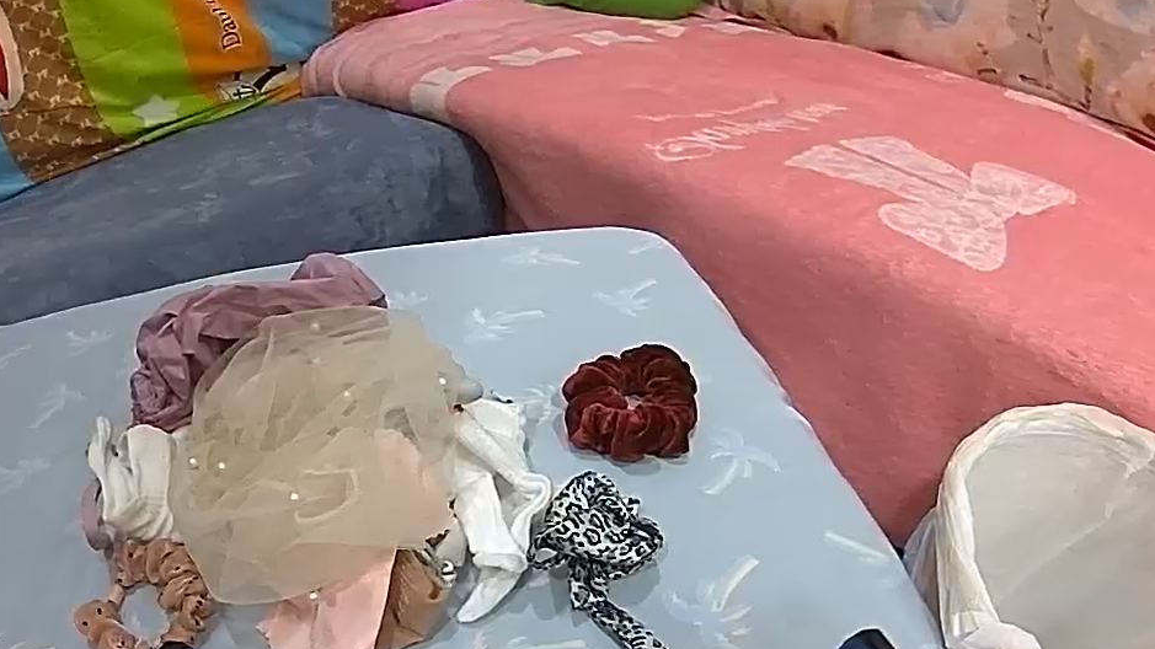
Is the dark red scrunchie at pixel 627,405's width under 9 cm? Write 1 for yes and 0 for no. 1
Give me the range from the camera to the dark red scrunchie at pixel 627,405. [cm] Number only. 40.7
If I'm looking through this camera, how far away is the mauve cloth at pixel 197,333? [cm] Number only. 35.0
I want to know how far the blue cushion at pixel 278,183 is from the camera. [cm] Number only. 78.7
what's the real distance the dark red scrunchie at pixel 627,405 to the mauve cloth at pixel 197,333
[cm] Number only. 22.9
